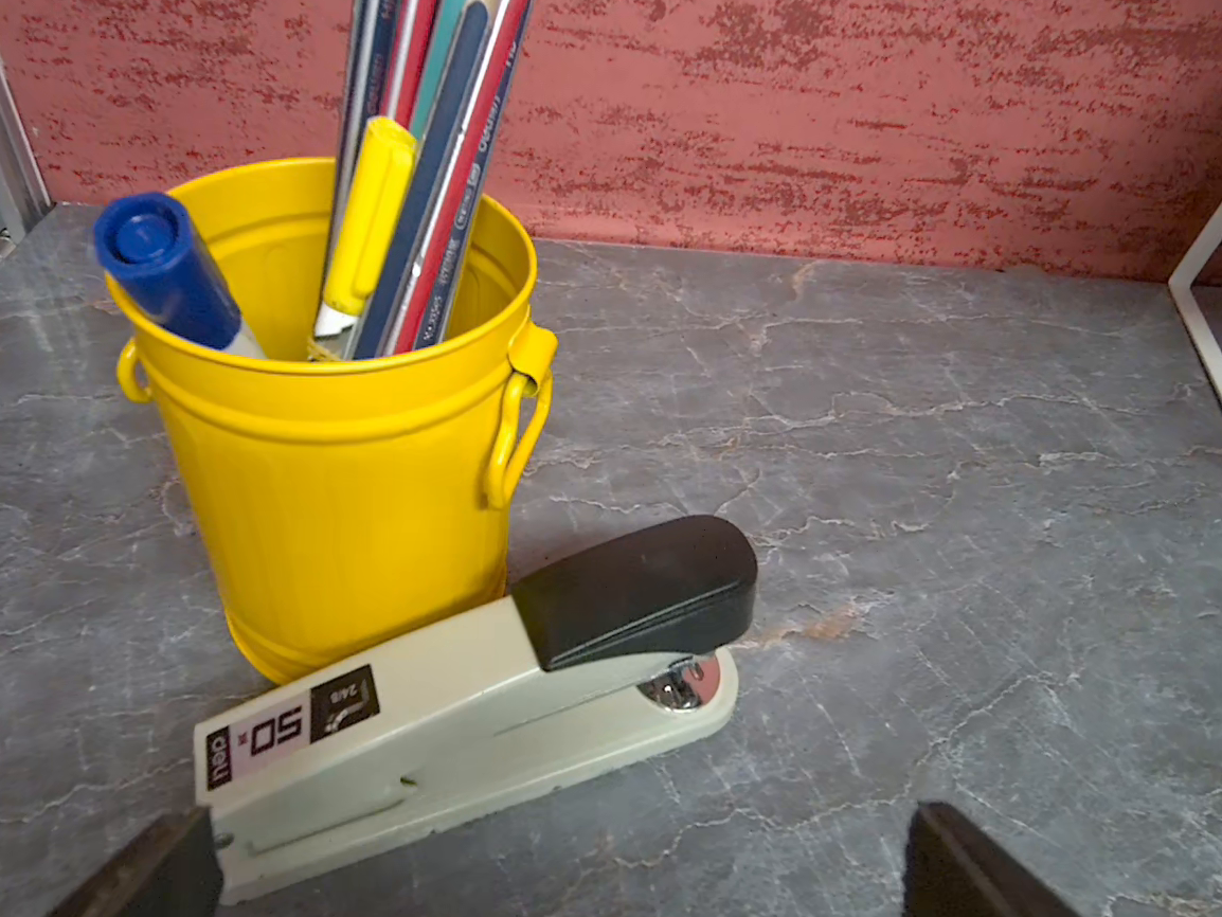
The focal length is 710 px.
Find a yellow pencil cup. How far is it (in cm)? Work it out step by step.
Pixel: (353, 472)
Edge pixels: (175, 457), (530, 314)
Size in the image = √((530 − 175)² + (457 − 314)²) = 383 px
Actual size ≈ 8.6 cm
Depth = focal length × actual size / size in the image = 710 × 8.6 / 383 = 15.9 cm
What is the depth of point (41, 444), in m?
0.27
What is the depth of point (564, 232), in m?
0.47
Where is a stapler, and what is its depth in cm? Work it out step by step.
Pixel: (578, 675)
Edge pixels: (201, 804), (753, 603)
Size in the image = √((753 − 201)² + (804 − 603)²) = 587 px
Actual size ≈ 13.7 cm
Depth = focal length × actual size / size in the image = 710 × 13.7 / 587 = 16.6 cm
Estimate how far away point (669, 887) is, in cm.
18.4
